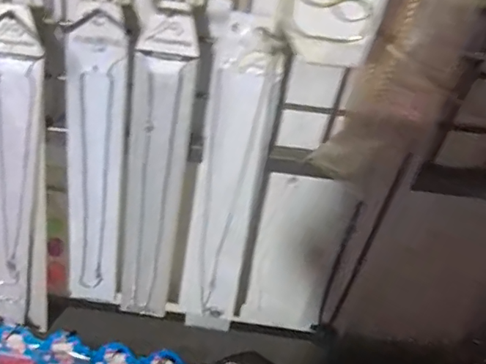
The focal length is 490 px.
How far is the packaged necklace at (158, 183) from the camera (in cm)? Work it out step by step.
Opposite edges: (171, 13), (138, 313)
True size: about 23.2 cm
Size in the image = sqrt((171 - 138)^2 + (313 - 13)^2) = 302 px
Distance from the camera = focal length * true size / size in the image = 490 * 23.2 / 302 = 37.6 cm
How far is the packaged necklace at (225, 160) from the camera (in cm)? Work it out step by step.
Opposite edges: (255, 27), (201, 327)
True size: about 23.6 cm
Size in the image = sqrt((255 - 201)^2 + (327 - 27)^2) = 305 px
Distance from the camera = focal length * true size / size in the image = 490 * 23.6 / 305 = 37.9 cm
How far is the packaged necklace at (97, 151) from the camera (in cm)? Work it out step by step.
Opposite edges: (95, 1), (95, 301)
True size: about 23.3 cm
Size in the image = 301 - 1 = 300 px
Distance from the camera = focal length * true size / size in the image = 490 * 23.3 / 300 = 38.1 cm
